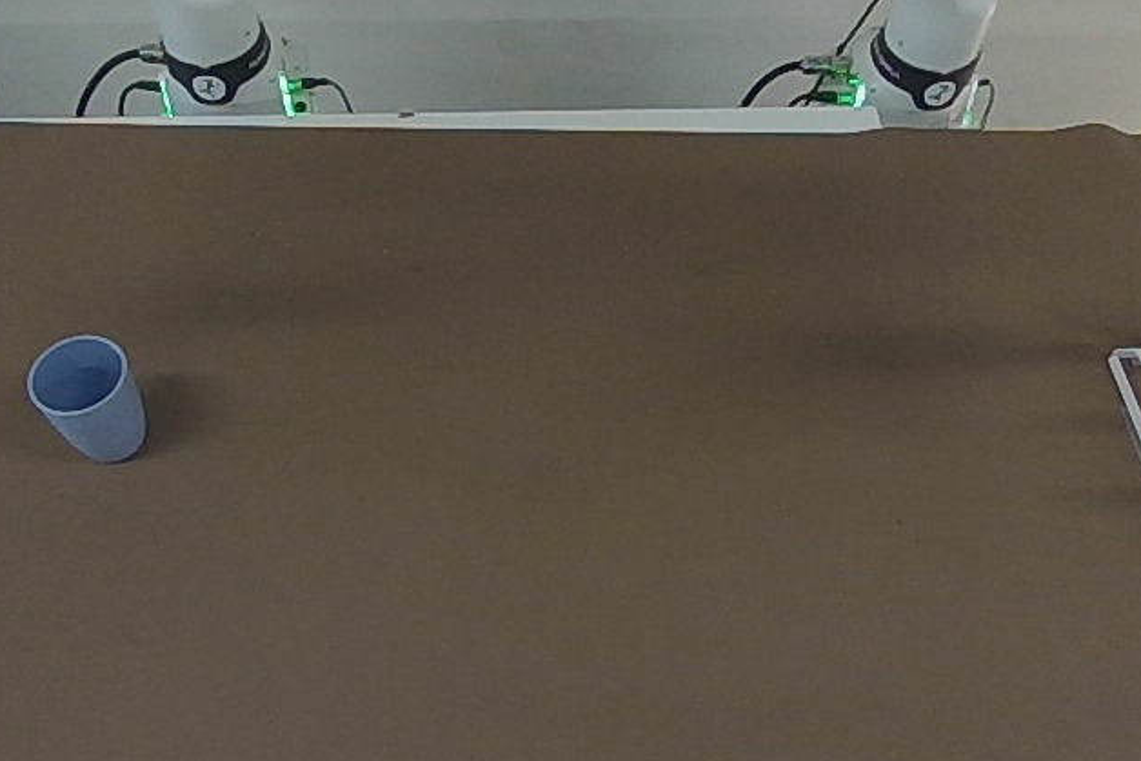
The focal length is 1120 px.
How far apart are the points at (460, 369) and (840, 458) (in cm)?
35.8
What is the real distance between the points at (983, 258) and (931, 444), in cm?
23.5
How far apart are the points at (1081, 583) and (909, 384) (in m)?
0.23
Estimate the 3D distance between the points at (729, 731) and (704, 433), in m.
0.27
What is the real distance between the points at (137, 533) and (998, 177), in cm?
93.6
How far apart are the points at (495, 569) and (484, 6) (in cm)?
119.5
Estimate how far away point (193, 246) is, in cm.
113.5
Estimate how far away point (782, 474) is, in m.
0.99
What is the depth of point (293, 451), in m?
1.00
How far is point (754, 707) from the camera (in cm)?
87.6
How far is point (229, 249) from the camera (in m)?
1.14
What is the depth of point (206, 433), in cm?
101.0
